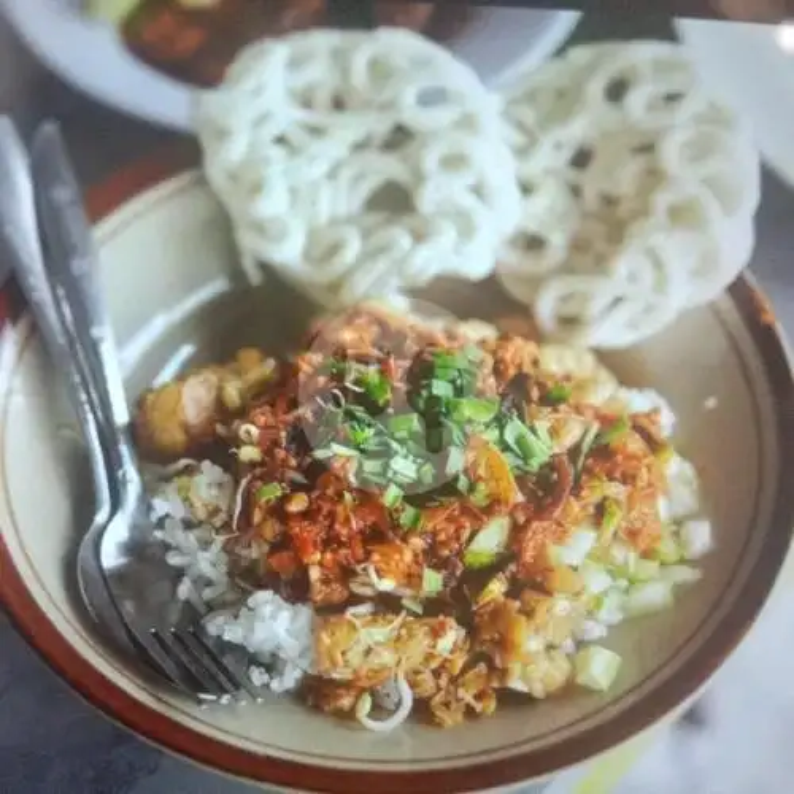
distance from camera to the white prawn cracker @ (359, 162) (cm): 51.8
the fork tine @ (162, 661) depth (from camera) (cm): 50.0
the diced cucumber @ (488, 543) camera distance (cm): 49.4
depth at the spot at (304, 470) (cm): 49.8
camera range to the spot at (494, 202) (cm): 51.4
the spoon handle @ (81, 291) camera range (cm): 51.9
